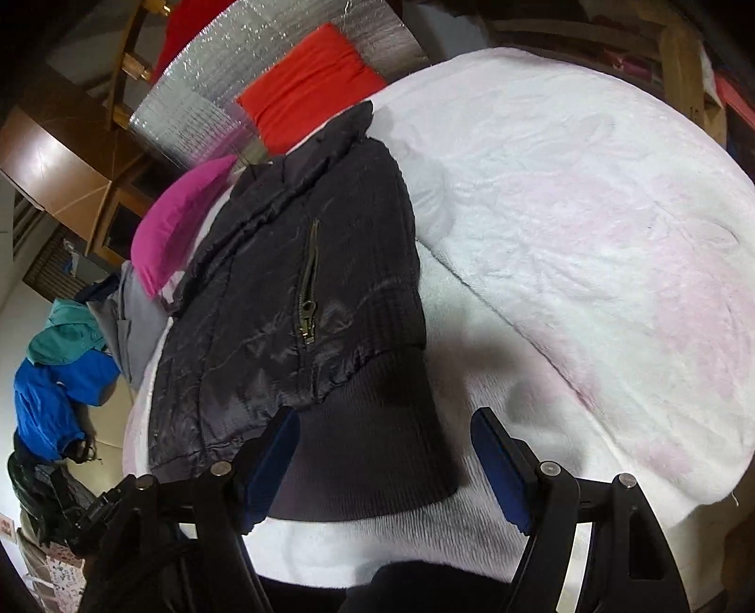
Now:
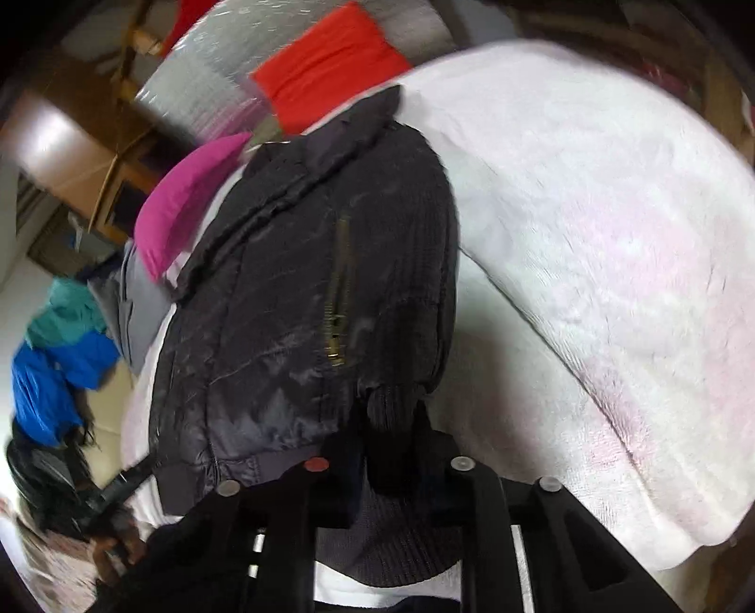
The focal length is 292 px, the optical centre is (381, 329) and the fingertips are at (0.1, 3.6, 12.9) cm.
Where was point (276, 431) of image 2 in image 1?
[260, 407]
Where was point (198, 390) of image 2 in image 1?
[192, 386]
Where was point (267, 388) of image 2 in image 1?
[251, 370]
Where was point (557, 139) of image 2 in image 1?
[503, 131]
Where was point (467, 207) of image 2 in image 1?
[419, 200]
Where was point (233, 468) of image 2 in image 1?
[221, 451]
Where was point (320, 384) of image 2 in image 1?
[296, 360]
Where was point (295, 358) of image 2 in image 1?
[273, 342]
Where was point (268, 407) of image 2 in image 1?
[252, 387]
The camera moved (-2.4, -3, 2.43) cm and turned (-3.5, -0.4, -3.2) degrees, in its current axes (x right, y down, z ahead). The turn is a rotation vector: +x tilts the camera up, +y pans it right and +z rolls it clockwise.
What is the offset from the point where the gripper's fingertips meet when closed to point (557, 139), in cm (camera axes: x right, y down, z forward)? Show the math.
Same point in image 1: (503, 131)
Lens distortion: too large to triangulate
Estimated depth ~ 17.5 cm
Right of the camera ~ 15.1 cm
Down from the camera ~ -16.3 cm
From the fingertips = (right, down, depth) - fingertips = (15.1, -16.3, 17.5) - (0.1, 3.6, 12.9) = (15.0, -19.9, 4.6) cm
If I closed now, would that point be between the fingertips? no
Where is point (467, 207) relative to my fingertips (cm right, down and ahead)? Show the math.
Same point in image 1: (419, 200)
Lens distortion: too large to triangulate
Estimated depth ~ 19.4 cm
Right of the camera ~ 6.4 cm
Down from the camera ~ -9.0 cm
From the fingertips = (right, down, depth) - fingertips = (6.4, -9.0, 19.4) - (0.1, 3.6, 12.9) = (6.3, -12.6, 6.5) cm
If I closed now, would that point be between the fingertips? no
